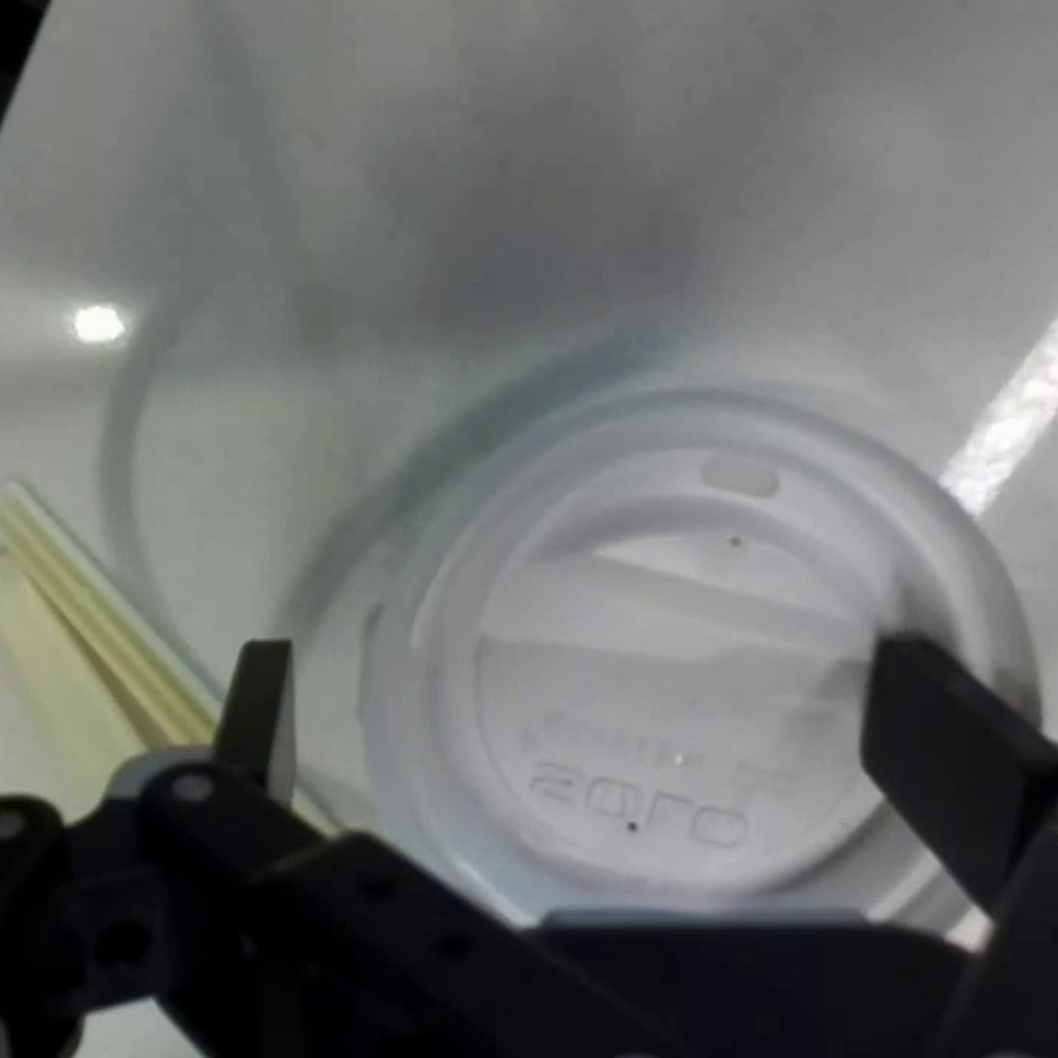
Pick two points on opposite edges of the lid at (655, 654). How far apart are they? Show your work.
True size ≈ 9.9 cm
Opposite edges: (368, 654), (1030, 654)
Size in pixels = 1030 - 368 = 662 px
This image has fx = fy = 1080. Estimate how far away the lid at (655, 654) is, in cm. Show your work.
Distance = focal length · true size / size in pixels = 1080 · 9.9 / 662 = 16.2 cm
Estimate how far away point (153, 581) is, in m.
0.185
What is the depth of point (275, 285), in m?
0.171
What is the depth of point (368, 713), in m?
0.181
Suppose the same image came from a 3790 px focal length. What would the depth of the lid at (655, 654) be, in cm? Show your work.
Distance = focal length · true size / size in pixels = 3790 · 9.9 / 662 = 56.7 cm
